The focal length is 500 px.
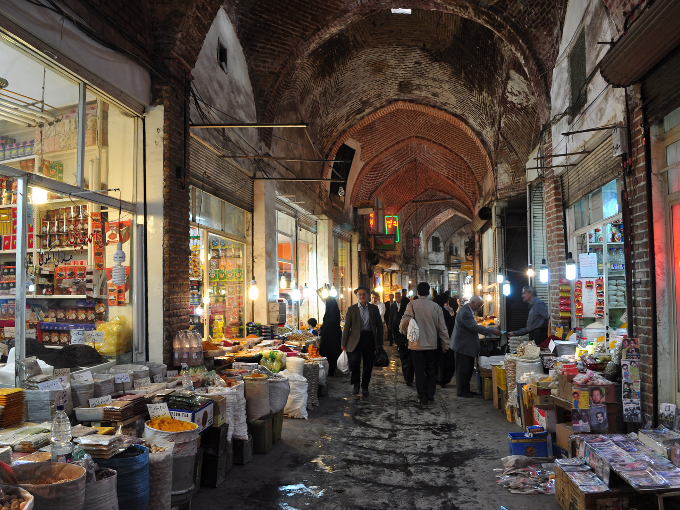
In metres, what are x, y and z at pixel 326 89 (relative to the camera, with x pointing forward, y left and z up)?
(13.54, 0.38, 4.48)

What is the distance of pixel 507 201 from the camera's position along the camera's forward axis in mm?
14095

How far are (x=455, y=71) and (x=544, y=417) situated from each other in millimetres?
10515

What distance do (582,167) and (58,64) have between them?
22.4ft

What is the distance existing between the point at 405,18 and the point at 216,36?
589 centimetres

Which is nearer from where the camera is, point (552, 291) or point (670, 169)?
point (670, 169)

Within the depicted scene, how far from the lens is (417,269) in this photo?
36.1m

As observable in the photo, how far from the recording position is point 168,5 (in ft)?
20.0

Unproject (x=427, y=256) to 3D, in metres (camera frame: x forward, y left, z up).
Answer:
(40.03, -6.92, -0.13)

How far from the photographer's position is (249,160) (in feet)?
31.6

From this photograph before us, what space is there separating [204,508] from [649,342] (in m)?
4.14

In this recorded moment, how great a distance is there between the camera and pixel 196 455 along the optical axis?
13.6ft

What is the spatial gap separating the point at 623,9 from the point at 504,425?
16.0 ft

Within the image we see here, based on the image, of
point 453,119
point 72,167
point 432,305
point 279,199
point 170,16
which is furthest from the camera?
point 453,119

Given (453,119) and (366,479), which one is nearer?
(366,479)

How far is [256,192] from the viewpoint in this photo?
1017 centimetres

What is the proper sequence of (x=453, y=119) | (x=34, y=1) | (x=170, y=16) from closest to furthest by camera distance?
1. (x=34, y=1)
2. (x=170, y=16)
3. (x=453, y=119)

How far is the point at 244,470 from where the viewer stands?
4.90 meters

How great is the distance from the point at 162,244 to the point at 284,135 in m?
6.31

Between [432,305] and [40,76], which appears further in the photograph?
[432,305]

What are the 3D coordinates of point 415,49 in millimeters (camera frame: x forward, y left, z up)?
(13148, -1954, 5354)

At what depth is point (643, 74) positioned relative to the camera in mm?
4634

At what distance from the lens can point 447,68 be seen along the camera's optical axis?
13.5 metres
